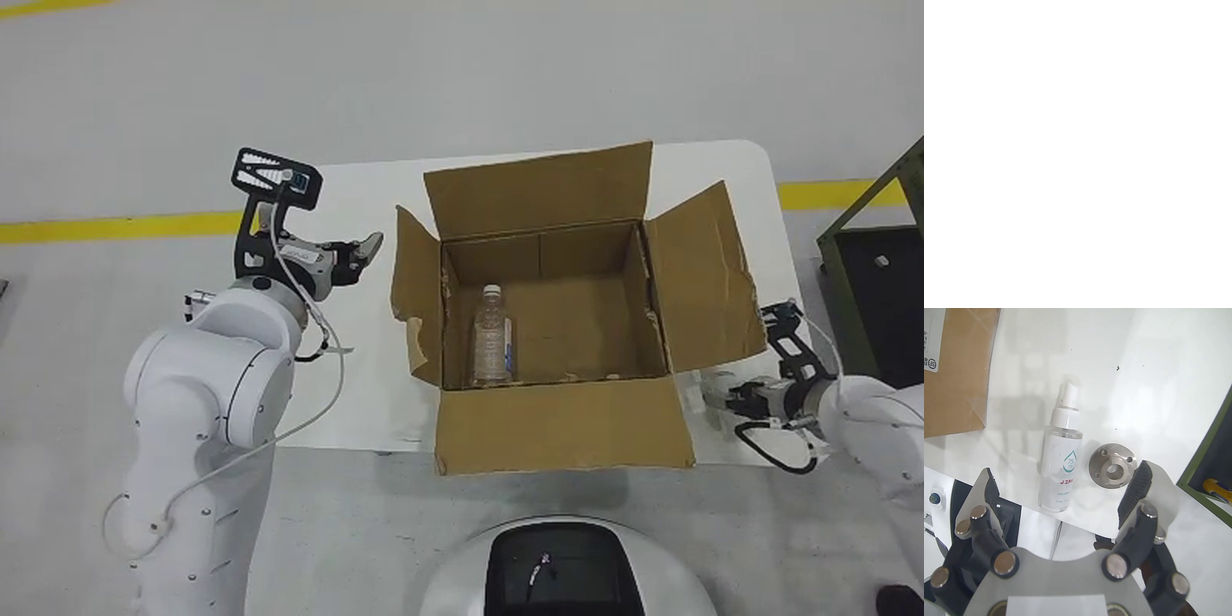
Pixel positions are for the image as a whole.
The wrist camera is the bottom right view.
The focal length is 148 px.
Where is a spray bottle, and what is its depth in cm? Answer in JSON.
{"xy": [1060, 460], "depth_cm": 15.2}
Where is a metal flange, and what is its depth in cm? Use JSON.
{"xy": [1112, 466], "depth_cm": 16.8}
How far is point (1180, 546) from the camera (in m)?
0.888
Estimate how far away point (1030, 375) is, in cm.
16.7
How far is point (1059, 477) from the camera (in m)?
0.158
